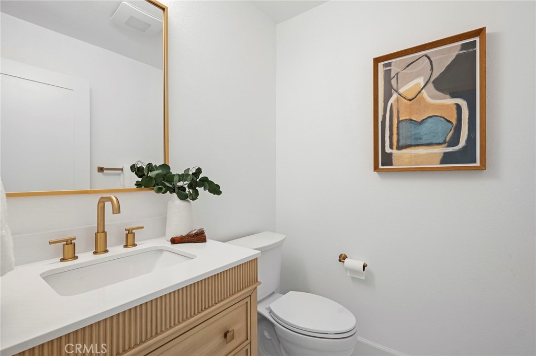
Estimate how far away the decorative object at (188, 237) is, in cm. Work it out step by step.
Endpoints: (170, 239), (206, 237)
Actual size ~ 16.6 cm
Apparent size = sqrt((206 - 170)**2 + (239 - 237)**2) = 36 px
Focal length ~ 240 px
Depth = focal length * actual size / apparent size = 240 * 16.6 / 36 = 110.7 cm
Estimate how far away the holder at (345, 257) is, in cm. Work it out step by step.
Endpoints: (338, 256), (365, 268)
Actual size ~ 19.4 cm
Apparent size = sqrt((365 - 338)**2 + (268 - 256)**2) = 30 px
Depth = focal length * actual size / apparent size = 240 * 19.4 / 30 = 155.2 cm
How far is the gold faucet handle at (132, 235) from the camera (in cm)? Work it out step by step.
Endpoints: (133, 226), (133, 247)
Actual size ~ 8.8 cm
Apparent size = 247 - 226 = 21 px
Depth = focal length * actual size / apparent size = 240 * 8.8 / 21 = 100.6 cm
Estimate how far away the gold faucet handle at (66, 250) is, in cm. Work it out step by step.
Endpoints: (48, 242), (76, 238)
Actual size ~ 9.8 cm
Apparent size = sqrt((76 - 48)**2 + (242 - 238)**2) = 28 px
Depth = focal length * actual size / apparent size = 240 * 9.8 / 28 = 84.0 cm
